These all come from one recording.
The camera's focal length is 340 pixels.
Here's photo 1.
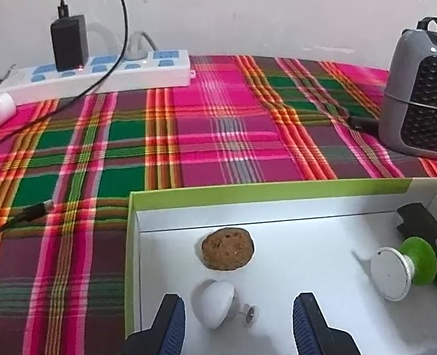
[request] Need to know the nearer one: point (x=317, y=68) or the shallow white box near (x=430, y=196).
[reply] The shallow white box near (x=430, y=196)
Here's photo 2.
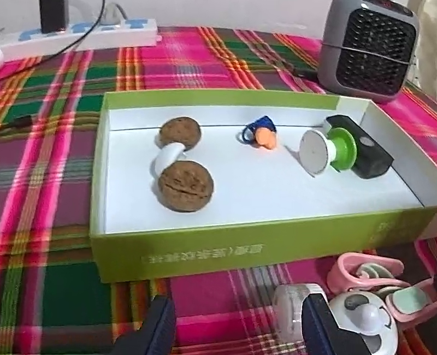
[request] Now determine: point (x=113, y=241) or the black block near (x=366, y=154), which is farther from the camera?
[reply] The black block near (x=366, y=154)
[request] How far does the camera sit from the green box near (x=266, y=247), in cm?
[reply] 16 cm
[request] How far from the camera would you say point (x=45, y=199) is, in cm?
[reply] 20 cm
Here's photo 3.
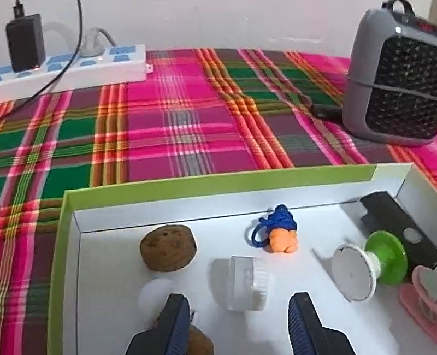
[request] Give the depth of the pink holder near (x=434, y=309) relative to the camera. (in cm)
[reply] 14 cm
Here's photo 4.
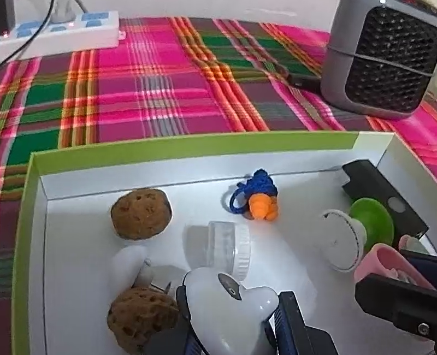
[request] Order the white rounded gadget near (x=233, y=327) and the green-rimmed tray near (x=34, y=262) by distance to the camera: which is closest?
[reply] The white rounded gadget
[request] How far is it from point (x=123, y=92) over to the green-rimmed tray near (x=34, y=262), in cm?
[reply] 18 cm
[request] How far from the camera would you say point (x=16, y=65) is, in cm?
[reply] 30 cm
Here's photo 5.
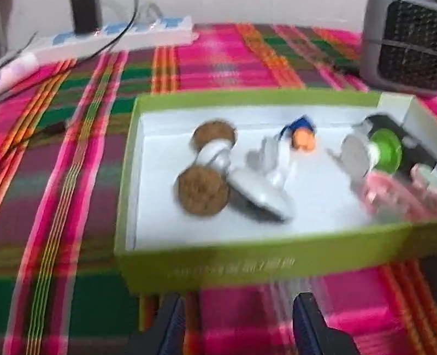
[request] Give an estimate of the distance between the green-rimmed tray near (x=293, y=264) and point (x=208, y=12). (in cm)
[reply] 54 cm
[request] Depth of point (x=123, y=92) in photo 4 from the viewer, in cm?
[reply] 27 cm
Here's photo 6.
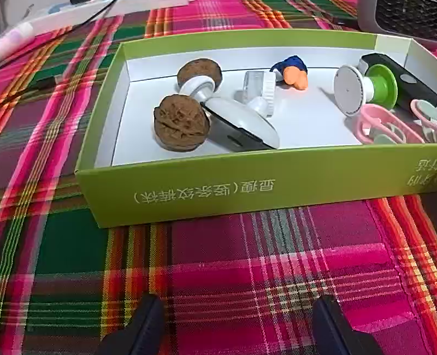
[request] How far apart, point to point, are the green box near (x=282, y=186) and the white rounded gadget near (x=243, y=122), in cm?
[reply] 4 cm
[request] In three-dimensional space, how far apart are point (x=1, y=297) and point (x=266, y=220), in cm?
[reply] 13 cm
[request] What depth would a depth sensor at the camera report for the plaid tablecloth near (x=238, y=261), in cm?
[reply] 14 cm
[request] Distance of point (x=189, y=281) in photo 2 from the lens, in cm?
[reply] 16 cm
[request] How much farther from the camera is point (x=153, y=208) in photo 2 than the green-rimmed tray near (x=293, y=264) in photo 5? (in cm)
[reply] 5 cm
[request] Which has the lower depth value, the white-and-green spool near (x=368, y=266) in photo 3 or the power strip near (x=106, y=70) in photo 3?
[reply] The white-and-green spool
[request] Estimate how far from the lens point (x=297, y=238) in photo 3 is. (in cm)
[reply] 19 cm
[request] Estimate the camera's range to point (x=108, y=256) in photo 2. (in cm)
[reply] 14 cm
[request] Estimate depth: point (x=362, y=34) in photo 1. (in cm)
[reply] 55 cm
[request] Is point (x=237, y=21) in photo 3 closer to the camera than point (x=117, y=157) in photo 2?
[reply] No
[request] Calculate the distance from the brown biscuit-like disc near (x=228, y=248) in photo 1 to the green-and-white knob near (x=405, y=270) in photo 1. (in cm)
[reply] 10 cm
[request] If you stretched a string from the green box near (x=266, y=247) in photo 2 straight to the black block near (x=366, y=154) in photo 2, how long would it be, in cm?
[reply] 13 cm
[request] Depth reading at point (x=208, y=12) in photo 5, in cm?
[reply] 57 cm
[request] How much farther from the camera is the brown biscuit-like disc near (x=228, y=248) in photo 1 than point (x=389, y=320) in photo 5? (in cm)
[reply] 4 cm
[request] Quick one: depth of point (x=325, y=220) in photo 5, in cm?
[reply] 19 cm
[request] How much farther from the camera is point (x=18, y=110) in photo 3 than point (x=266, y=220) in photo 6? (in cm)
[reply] 17 cm
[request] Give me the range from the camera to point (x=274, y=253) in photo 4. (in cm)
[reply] 17 cm
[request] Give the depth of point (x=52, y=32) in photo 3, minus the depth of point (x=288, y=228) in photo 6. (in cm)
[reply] 31 cm
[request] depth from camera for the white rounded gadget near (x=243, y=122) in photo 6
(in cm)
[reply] 16 cm
